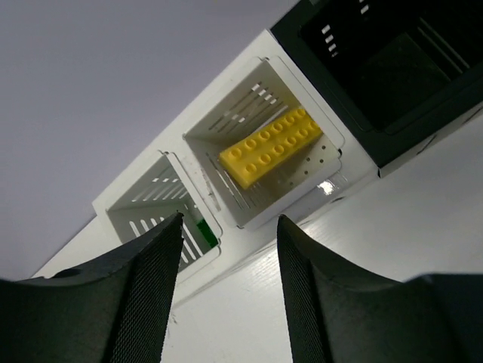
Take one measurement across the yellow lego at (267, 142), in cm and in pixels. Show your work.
True size ≈ 3.1 cm
Edges: (259, 130), (282, 163)
Apparent size = √((282 - 259)² + (163 - 130)²) = 40 px
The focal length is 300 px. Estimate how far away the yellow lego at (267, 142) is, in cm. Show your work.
Distance = focal length × true size / apparent size = 300 × 3.1 / 40 = 23.2 cm
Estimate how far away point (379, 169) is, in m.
0.157
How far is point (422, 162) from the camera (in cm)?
25.3
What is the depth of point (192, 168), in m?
0.199
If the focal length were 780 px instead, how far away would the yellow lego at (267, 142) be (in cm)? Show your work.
Distance = focal length × true size / apparent size = 780 × 3.1 / 40 = 60.5 cm
